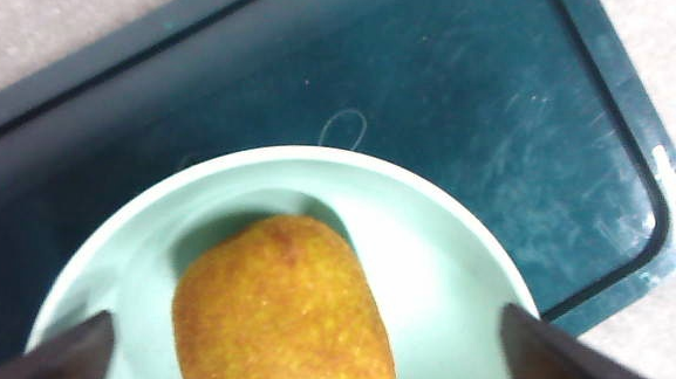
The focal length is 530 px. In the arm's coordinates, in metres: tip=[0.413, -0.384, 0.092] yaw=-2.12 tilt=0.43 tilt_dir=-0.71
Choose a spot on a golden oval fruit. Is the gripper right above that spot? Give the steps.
Golden oval fruit: pixel (284, 342)
Where the gripper would land: (310, 313)
Error right in the picture ≈ -0.007 m
Error up in the picture ≈ -0.007 m
Picture right, in the arm's axes = (cos(yaw), sin(yaw)) = (cos(-2.12), sin(-2.12)) = (-0.522, -0.853)
Picture up, in the arm's axes = (-sin(yaw), cos(yaw)) = (0.853, -0.522)
Move = error right · picture right + error up · picture up = -0.007 · (-0.522, -0.853) + (-0.007) · (0.853, -0.522) = (-0.002, 0.010) m
Goal = tip + move = (0.413, -0.384) + (-0.002, 0.010) = (0.411, -0.374) m
Length of the move = √((-0.002)² + 0.010²) = 0.010 m
Lined up (within 0.02 m)? 0.010 < 0.02, so yes
